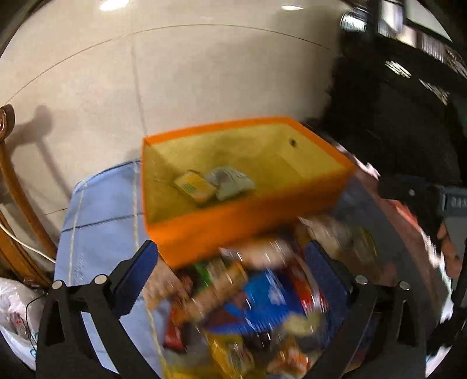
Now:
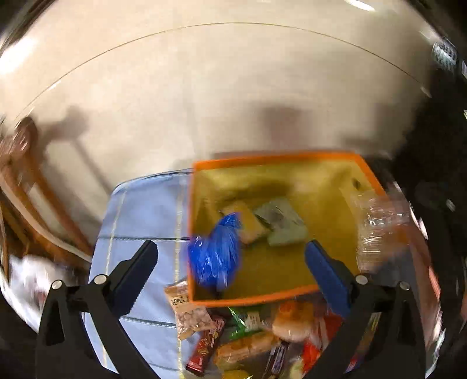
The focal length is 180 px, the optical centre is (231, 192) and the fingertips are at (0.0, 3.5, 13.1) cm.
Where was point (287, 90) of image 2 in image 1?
[220, 74]
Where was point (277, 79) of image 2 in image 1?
[211, 66]
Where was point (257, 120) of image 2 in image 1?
[196, 103]
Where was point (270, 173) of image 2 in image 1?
[212, 141]
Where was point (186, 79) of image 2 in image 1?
[136, 75]
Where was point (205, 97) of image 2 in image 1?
[151, 89]
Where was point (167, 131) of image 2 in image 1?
[120, 122]
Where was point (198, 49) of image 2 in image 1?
[146, 48]
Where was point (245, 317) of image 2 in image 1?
[207, 266]
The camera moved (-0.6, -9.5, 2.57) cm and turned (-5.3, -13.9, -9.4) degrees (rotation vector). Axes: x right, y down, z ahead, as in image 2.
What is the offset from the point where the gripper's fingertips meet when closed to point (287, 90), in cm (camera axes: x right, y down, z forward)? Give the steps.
Match in image 1: (220, 74)
Lens distortion: too large to triangulate
Estimated depth ≈ 25.5 cm
Right of the camera ≈ 9.5 cm
Down from the camera ≈ -17.2 cm
From the fingertips = (right, down, depth) − fingertips = (9.5, -17.2, 25.5) − (0.0, 3.5, 13.1) = (9.5, -20.7, 12.4) cm
Would closing now pinch that exact spot? no
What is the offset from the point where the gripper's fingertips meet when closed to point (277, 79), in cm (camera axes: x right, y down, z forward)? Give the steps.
Match in image 1: (211, 66)
Lens distortion: too large to triangulate
Estimated depth ≈ 24.1 cm
Right of the camera ≈ 7.4 cm
Down from the camera ≈ -18.3 cm
From the fingertips = (right, down, depth) − fingertips = (7.4, -18.3, 24.1) − (0.0, 3.5, 13.1) = (7.4, -21.8, 11.0) cm
Would closing now pinch that exact spot? no
